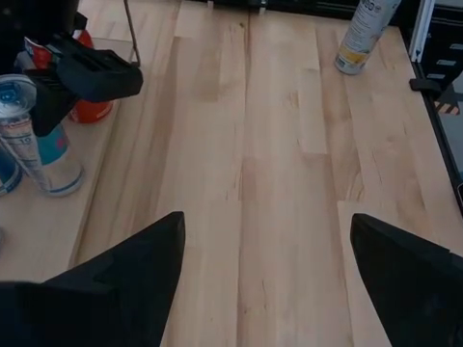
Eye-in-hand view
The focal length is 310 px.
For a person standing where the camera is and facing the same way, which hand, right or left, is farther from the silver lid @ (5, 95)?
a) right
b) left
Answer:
a
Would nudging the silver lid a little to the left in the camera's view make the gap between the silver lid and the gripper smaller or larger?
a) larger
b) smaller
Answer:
a
